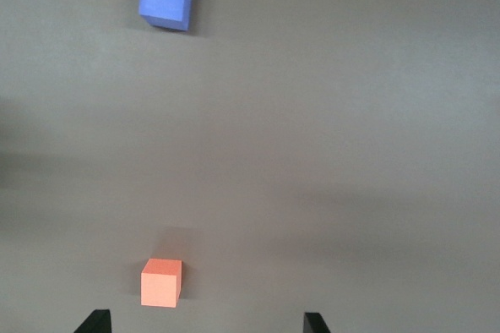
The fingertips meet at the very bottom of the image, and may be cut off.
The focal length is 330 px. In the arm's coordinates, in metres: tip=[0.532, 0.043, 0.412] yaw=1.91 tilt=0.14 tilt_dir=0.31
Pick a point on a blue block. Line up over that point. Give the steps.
Blue block: pixel (165, 11)
Going straight down, the gripper lands at: (223, 173)
Gap right in the picture ≈ -0.073 m
Gap up in the picture ≈ 0.237 m
Picture right, in the arm's axes = (cos(yaw), sin(yaw)) = (cos(1.91), sin(1.91)) = (-0.333, 0.943)
Picture up, in the arm's axes = (-sin(yaw), cos(yaw)) = (-0.943, -0.333)
Move = gap right * picture right + gap up * picture up = -0.073 * (-0.333, 0.943) + 0.237 * (-0.943, -0.333) = (-0.199, -0.148) m
New position = tip + move = (0.532, 0.043) + (-0.199, -0.148) = (0.333, -0.105) m
Length of the move = sqrt((-0.199)^2 + (-0.148)^2) = 0.248 m
Lined up already (within 0.02 m)? 0.248 >= 0.02, so no
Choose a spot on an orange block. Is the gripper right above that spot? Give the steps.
Orange block: pixel (160, 274)
Going straight down, the gripper lands at: (223, 173)
Gap right in the picture ≈ -0.110 m
Gap up in the picture ≈ -0.162 m
Picture right, in the arm's axes = (cos(yaw), sin(yaw)) = (cos(1.91), sin(1.91)) = (-0.333, 0.943)
Picture up, in the arm's axes = (-sin(yaw), cos(yaw)) = (-0.943, -0.333)
Move = gap right * picture right + gap up * picture up = -0.110 * (-0.333, 0.943) + (-0.162) * (-0.943, -0.333) = (0.189, -0.050) m
New position = tip + move = (0.532, 0.043) + (0.189, -0.050) = (0.721, -0.007) m
Length of the move = sqrt(0.189^2 + (-0.050)^2) = 0.196 m
Lined up (within 0.02 m)? 0.196 >= 0.02, so no
